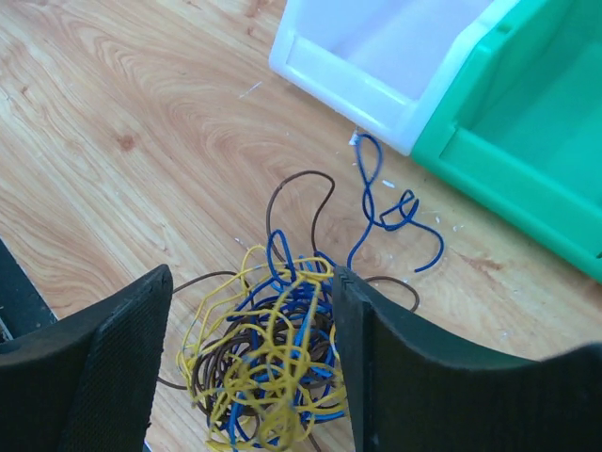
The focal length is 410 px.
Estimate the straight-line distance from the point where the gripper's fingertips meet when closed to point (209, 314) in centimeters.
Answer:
10.6

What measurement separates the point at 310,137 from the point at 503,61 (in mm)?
124

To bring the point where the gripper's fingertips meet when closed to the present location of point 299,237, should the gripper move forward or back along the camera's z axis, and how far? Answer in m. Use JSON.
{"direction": "forward", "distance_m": 0.110}

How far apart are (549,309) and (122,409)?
0.222 metres

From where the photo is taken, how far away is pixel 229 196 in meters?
0.276

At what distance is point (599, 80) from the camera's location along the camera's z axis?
0.284 m

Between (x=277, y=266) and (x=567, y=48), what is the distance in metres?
0.256

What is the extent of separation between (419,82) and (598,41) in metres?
0.122

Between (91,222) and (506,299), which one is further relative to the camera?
(91,222)

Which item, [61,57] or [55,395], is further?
[61,57]

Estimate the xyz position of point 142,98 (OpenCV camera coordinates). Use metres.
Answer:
(-0.131, -0.105, 0.322)

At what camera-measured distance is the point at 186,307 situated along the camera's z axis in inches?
9.68

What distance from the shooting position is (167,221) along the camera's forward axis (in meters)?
0.272

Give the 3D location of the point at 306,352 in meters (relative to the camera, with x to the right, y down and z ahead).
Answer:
(0.002, 0.061, 0.196)

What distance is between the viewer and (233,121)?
0.303 m

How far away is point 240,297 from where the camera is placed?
24.6cm

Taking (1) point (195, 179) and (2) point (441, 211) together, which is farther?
(1) point (195, 179)

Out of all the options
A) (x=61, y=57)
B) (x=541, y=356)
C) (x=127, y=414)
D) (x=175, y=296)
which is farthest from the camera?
(x=61, y=57)

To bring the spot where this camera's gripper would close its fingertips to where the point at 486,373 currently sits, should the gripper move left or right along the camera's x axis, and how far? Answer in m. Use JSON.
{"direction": "right", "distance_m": 0.038}

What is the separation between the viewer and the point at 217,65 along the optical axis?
0.329 meters

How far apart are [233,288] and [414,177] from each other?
136 mm

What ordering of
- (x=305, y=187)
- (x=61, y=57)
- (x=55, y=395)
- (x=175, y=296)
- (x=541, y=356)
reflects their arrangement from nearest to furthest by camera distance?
1. (x=55, y=395)
2. (x=541, y=356)
3. (x=175, y=296)
4. (x=305, y=187)
5. (x=61, y=57)

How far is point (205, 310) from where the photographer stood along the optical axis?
244mm

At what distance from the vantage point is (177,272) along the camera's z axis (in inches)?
10.08

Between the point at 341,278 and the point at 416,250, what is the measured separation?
0.130m

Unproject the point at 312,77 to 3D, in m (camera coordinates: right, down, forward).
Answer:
(0.007, -0.098, 0.267)

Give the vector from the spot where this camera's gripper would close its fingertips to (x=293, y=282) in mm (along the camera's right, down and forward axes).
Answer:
(13, 12, 74)
